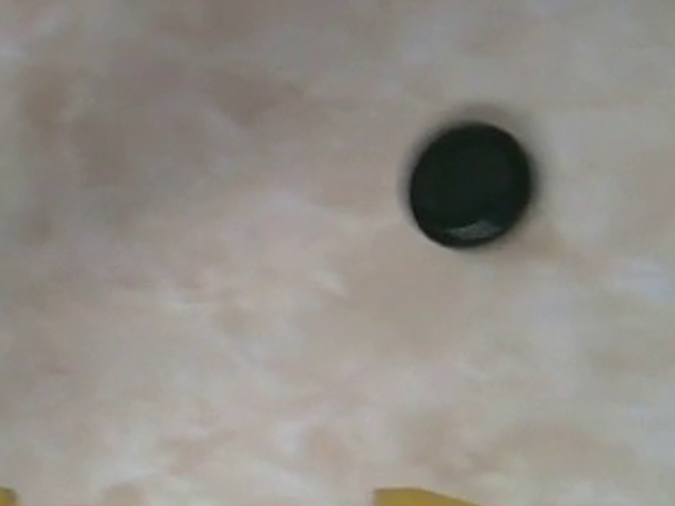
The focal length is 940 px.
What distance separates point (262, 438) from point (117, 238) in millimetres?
122

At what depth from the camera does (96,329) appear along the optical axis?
1.434ft

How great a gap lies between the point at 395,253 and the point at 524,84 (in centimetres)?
8.2

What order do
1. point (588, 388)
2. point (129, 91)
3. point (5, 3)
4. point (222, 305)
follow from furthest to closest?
point (5, 3)
point (129, 91)
point (222, 305)
point (588, 388)

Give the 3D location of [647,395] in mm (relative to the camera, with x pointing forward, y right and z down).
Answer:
(337, 102, 47)

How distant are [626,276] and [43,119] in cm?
29.6

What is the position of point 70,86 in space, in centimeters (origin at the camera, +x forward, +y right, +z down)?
(47.2, -14.0, -8.7)

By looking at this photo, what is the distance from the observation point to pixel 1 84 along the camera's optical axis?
494 millimetres

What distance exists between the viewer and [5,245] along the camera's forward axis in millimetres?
471

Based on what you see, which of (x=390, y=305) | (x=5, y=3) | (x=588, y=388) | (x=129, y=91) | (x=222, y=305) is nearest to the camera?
(x=588, y=388)

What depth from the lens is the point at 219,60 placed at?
43.5cm

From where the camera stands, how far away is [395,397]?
1.222 feet

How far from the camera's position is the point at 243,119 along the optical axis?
0.424 meters

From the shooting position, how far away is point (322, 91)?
1.345 ft

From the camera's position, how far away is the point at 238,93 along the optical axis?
42.8 centimetres

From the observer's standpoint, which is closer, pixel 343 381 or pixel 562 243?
pixel 562 243

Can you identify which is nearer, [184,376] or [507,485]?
[507,485]

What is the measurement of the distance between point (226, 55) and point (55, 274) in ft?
0.452

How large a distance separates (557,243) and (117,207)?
0.674ft

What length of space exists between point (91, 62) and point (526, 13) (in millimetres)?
221

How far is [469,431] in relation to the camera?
359 mm

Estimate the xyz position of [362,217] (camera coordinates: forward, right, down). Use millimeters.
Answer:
(391, 9, -15)

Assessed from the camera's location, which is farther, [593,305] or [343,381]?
[343,381]
